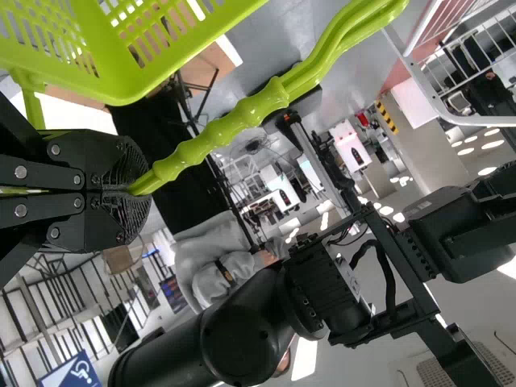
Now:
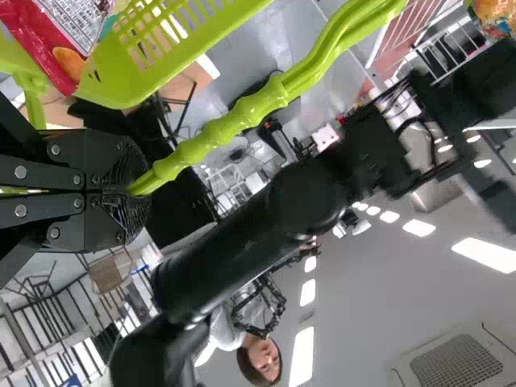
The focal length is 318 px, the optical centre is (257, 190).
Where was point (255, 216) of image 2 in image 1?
moved
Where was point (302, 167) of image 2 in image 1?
moved
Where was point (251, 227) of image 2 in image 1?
moved
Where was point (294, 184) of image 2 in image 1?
moved
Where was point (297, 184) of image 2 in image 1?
moved
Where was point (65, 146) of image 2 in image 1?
on the gripper
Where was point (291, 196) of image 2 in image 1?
moved
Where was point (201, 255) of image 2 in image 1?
moved
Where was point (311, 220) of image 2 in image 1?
moved
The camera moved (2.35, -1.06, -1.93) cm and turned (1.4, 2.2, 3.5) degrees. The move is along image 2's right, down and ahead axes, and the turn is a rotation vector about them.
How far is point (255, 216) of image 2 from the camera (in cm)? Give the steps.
Same point in image 1: it moved, so can't triangulate
Depth by eye ≈ 31.1 cm
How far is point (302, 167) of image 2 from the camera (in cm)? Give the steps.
Same point in image 1: it moved, so can't triangulate
Depth by eye ≈ 31.2 cm
